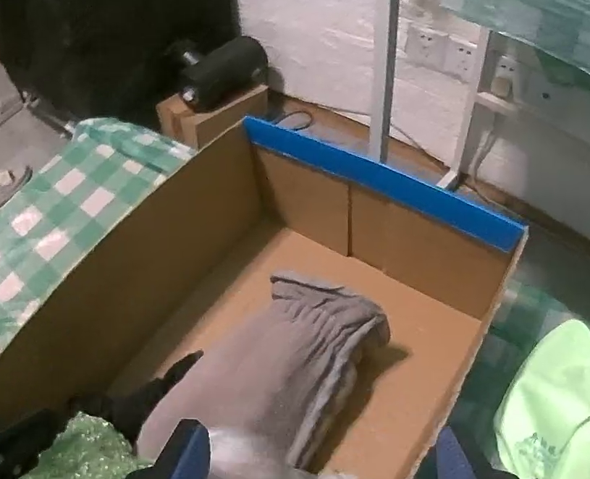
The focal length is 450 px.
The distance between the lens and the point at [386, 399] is 0.300m.
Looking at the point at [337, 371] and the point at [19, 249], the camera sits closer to the point at [337, 371].
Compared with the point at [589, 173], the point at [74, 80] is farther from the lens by 0.158m.
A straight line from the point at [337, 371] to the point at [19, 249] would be 0.390m long.
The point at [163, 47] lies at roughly 1.006m from the camera.
